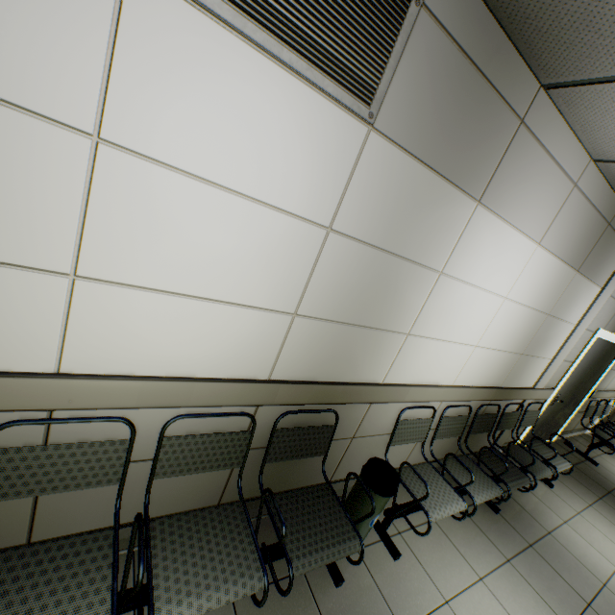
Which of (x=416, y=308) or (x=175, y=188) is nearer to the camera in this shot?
(x=175, y=188)

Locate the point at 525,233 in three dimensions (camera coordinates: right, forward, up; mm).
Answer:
(1699, 2400, 581)

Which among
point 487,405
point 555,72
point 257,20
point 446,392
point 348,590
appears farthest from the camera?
point 487,405

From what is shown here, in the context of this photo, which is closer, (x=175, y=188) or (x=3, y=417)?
(x=175, y=188)

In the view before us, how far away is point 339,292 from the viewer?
180 cm

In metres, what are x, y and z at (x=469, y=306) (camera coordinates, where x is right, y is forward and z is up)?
(1.31, 2.50, 0.01)

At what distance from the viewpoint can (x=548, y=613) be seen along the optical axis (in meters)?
2.46

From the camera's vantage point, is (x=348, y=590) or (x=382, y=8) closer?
(x=382, y=8)

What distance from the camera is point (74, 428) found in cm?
142

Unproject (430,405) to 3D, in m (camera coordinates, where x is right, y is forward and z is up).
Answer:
(1.13, 2.85, -0.91)

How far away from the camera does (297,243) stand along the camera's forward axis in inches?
60.3

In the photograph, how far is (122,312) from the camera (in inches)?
51.1

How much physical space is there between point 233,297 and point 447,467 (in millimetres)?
2726

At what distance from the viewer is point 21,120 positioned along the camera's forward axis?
3.04 feet

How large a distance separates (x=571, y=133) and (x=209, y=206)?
8.25 ft

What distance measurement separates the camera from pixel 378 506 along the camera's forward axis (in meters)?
2.22

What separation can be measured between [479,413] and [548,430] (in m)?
2.88

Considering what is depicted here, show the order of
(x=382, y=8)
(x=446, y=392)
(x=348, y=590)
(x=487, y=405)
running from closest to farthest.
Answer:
(x=382, y=8), (x=348, y=590), (x=446, y=392), (x=487, y=405)

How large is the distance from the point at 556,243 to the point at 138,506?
3.73m

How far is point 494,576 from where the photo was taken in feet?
8.50

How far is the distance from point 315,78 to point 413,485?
284 centimetres

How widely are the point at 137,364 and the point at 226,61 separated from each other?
1.29m

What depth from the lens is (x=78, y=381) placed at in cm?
129
